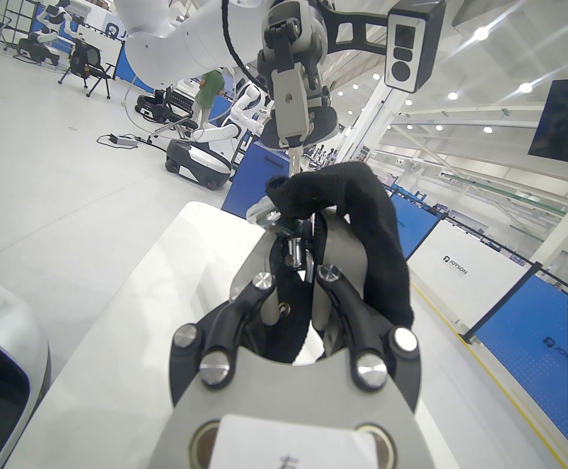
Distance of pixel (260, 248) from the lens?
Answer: It's roughly 0.10 metres from the lens.
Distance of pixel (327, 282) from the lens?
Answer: It's roughly 0.08 metres from the lens.
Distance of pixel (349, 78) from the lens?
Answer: It's roughly 5.88 metres from the lens.
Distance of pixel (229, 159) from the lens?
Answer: It's roughly 2.78 metres from the lens.
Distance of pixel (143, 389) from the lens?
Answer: It's roughly 0.22 metres from the lens.
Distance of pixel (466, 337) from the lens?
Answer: It's roughly 2.51 metres from the lens.
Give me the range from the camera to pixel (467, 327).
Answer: Approximately 2.56 metres.
